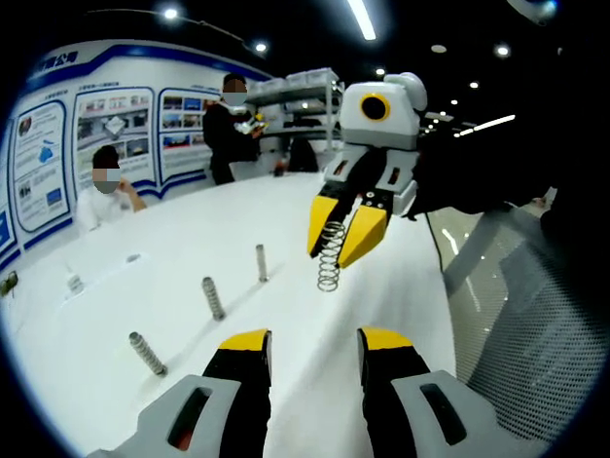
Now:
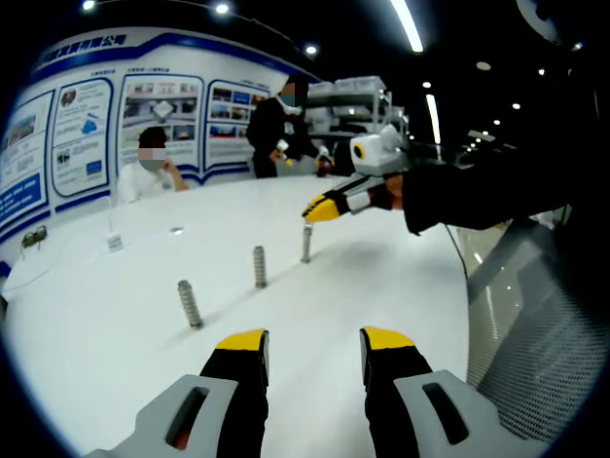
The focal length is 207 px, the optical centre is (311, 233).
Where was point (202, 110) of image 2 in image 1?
[154, 121]
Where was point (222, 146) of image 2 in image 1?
[177, 156]
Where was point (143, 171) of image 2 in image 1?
[100, 195]
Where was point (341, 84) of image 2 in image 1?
[293, 79]
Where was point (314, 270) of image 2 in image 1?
[276, 286]
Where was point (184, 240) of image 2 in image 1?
[142, 269]
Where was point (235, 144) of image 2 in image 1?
[190, 153]
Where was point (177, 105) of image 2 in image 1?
[129, 119]
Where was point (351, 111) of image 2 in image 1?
[304, 105]
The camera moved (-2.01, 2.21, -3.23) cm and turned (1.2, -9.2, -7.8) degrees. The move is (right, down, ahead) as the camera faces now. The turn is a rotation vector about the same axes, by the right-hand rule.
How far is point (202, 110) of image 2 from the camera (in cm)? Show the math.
Match in image 1: (154, 121)
Lens distortion: too large to triangulate
Depth by eye ≈ 174.6 cm
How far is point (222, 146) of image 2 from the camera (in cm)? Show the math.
Match in image 1: (177, 156)
Lens distortion: too large to triangulate
Depth by eye ≈ 213.1 cm
